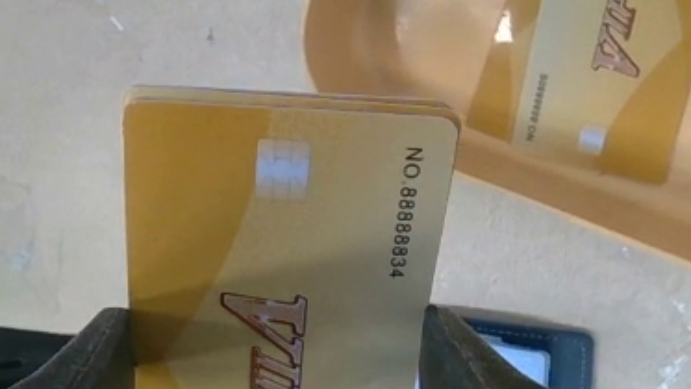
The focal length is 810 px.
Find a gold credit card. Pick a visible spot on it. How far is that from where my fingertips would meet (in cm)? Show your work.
Where the fingertips would meet: pixel (280, 323), depth ≈ 15.0 cm
Gold credit card: pixel (288, 186), depth ≈ 13.4 cm
Ahead = object depth − fingertip depth = 13.4 − 15.0 = -1.6 cm
Right of the fingertips ≈ 0.1 cm
Down from the fingertips ≈ -2.4 cm
Total distance = √(ahead² + right² + down²) = √((-1.6)² + 0.1² + (-2.4)²) = 2.9 cm
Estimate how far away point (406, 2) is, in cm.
30.9
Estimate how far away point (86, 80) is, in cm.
40.1
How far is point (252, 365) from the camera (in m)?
0.151
